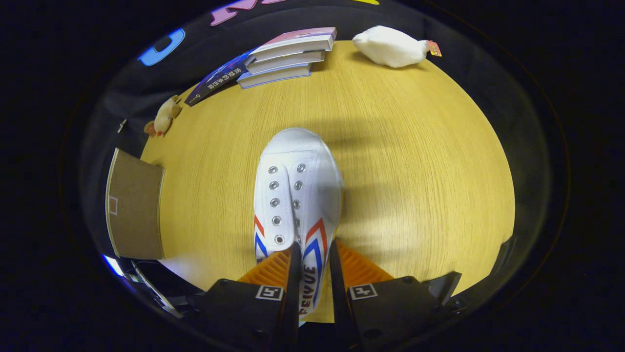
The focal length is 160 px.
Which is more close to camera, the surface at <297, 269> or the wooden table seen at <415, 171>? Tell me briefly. The surface at <297, 269>, it seems.
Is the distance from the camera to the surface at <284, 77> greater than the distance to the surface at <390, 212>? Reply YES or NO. YES
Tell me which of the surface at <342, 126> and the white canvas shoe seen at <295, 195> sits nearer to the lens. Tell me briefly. The white canvas shoe seen at <295, 195>.
